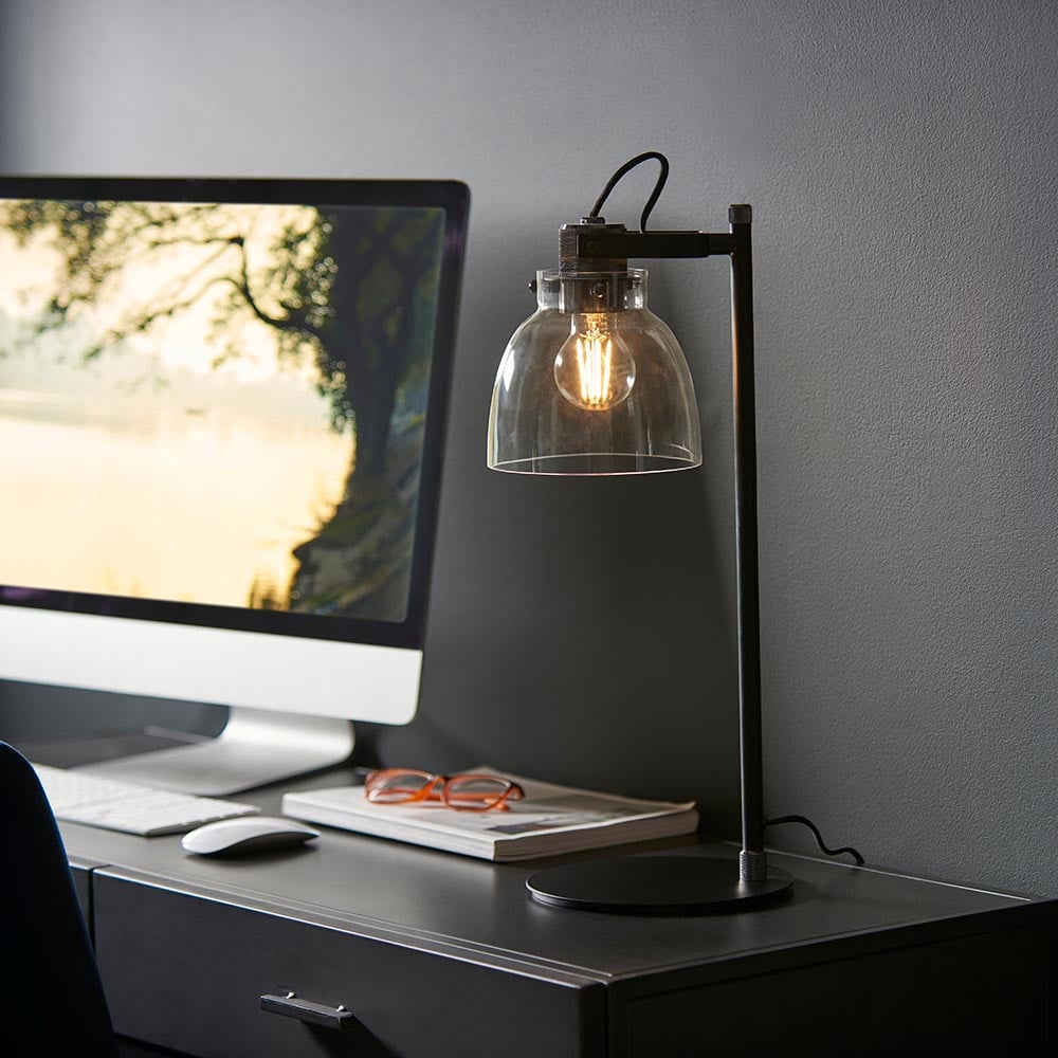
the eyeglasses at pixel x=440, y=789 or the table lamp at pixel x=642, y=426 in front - the table lamp
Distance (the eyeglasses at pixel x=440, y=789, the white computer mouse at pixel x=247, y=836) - 0.2 m
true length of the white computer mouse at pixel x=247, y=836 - 0.1 m
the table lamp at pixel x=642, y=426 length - 0.5 m
